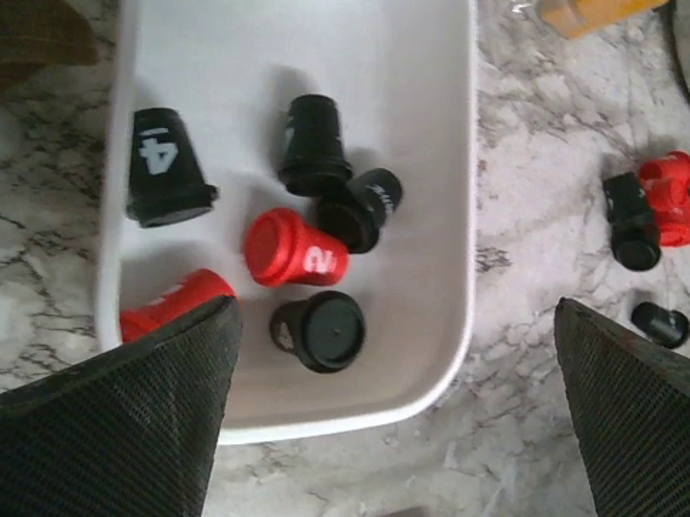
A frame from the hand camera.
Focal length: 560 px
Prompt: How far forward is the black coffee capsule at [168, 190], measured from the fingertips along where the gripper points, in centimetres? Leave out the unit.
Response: 7.0

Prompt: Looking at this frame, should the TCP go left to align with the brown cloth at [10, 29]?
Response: Yes.

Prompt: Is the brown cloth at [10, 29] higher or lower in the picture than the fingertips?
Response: Higher.

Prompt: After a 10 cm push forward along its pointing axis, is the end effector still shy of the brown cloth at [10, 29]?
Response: No.

